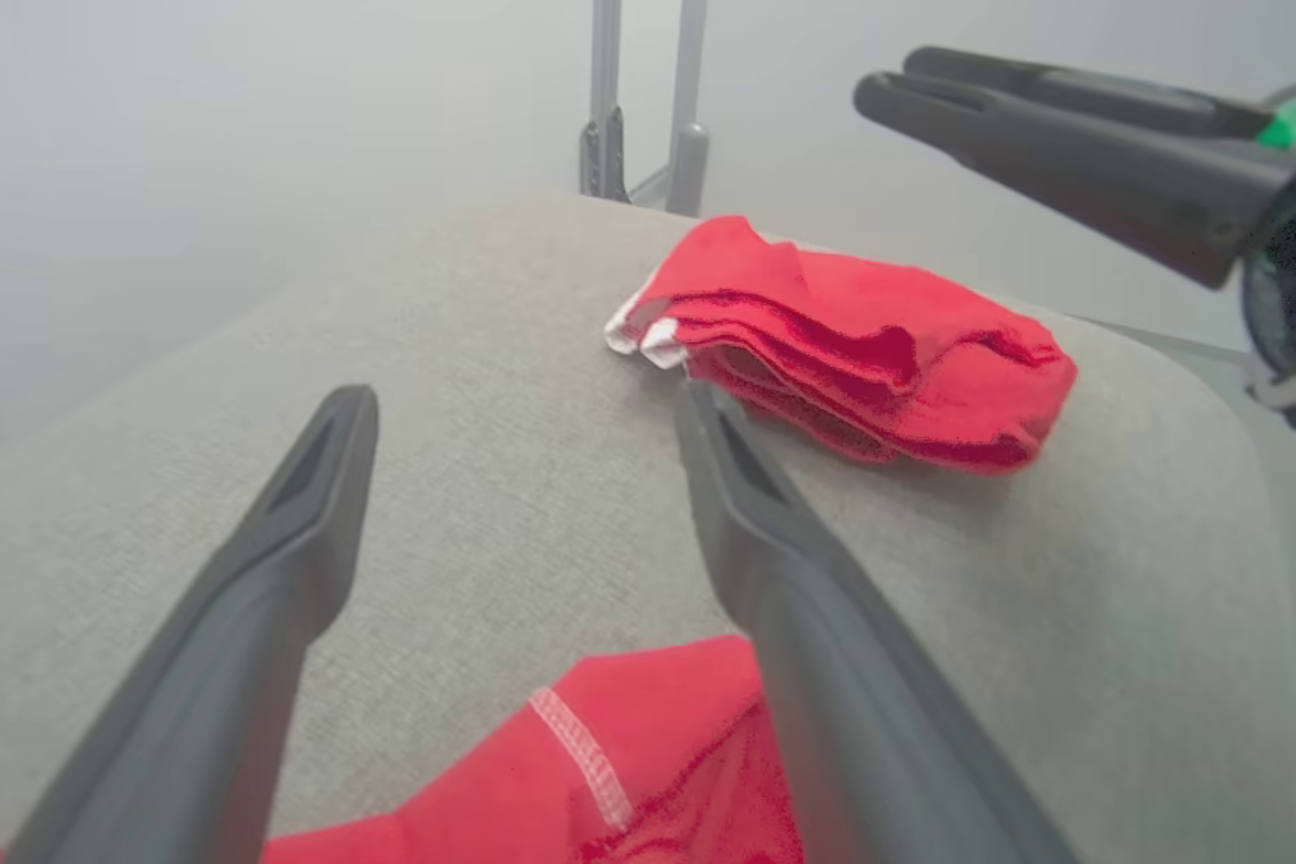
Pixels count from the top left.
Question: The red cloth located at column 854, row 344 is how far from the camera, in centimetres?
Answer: The depth is 26.9 centimetres.

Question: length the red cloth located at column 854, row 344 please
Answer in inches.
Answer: Best guess, 6.6 inches.

